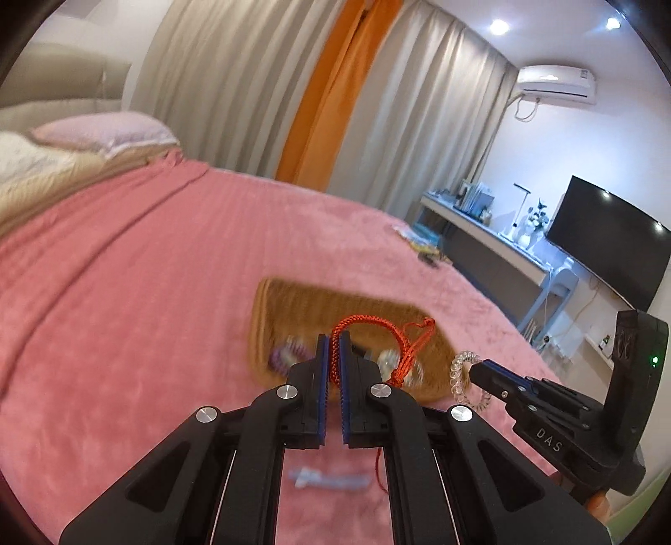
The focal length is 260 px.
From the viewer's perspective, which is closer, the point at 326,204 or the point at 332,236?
the point at 332,236

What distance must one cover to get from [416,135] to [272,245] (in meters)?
1.882

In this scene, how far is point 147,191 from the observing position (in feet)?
1.962

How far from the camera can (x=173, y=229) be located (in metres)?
0.498

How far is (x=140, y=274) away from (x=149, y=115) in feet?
6.415

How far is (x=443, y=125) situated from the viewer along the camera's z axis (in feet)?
6.118

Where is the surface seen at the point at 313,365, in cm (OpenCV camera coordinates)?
(-0.8, 3.4, 9.7)

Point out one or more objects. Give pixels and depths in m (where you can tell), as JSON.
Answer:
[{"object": "red cord bracelet", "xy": [369, 325]}, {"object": "pale blue clip", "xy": [327, 478], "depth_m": 0.192}]

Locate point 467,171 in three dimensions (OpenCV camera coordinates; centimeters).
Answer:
(129.7, -104.0, 213.5)

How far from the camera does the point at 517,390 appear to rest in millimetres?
132

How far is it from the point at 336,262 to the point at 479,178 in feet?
7.421

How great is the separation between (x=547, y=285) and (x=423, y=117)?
1.626 meters

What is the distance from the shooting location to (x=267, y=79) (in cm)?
142.3

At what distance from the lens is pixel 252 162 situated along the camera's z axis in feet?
5.628

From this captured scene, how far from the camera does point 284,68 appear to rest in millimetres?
1384

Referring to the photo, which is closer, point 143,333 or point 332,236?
point 143,333

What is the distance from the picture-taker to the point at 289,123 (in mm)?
1639

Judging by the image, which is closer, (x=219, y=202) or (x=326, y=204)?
(x=219, y=202)
